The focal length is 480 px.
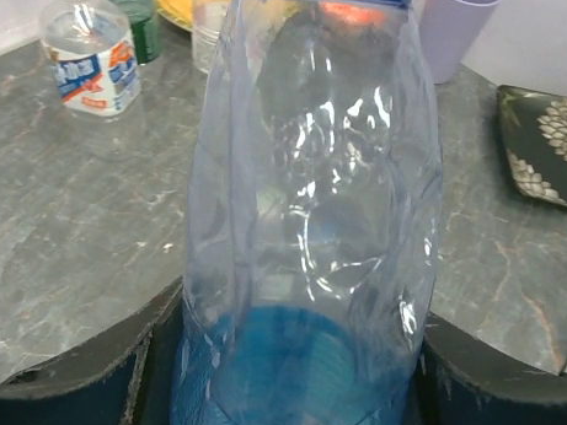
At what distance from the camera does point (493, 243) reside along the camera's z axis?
51.6 cm

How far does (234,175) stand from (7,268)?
445 mm

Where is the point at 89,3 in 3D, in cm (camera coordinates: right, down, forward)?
(-15.9, -17.2, 40.0)

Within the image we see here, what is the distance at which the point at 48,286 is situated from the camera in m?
0.434

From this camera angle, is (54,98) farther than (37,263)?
Yes

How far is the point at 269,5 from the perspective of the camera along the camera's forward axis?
6.8cm

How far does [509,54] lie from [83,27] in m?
0.578

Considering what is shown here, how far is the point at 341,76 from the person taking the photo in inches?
2.76

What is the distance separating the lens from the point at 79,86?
17.34 inches

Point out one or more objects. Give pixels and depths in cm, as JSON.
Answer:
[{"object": "blue-tinted bottle", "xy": [310, 211], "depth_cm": 7.2}]

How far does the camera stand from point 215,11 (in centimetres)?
49.6

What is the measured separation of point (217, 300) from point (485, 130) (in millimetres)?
620

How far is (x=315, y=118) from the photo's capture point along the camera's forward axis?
71mm

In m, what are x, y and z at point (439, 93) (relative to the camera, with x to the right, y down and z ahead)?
(0.212, -0.161, 0.652)

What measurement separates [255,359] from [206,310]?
0.012 m

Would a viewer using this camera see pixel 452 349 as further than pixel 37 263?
No

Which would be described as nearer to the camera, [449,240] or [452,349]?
[452,349]

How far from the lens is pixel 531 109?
0.630 m
